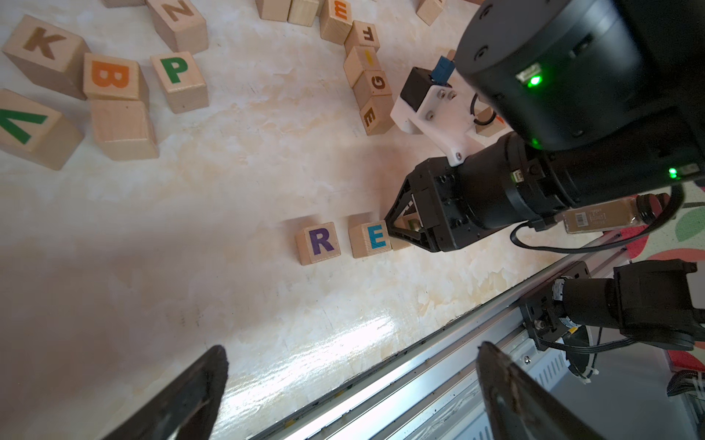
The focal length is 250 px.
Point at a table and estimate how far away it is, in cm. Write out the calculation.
Pixel: (229, 183)
Edge pixels: (279, 23), (279, 419)
Size in the image = 419 - 23 = 396 px
Actual size ≈ 36.4 cm
Depth = focal length · actual size / size in the image = 250 · 36.4 / 396 = 23.0 cm
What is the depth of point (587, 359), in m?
0.38
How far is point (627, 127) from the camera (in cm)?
11.2
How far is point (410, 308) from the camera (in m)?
0.27
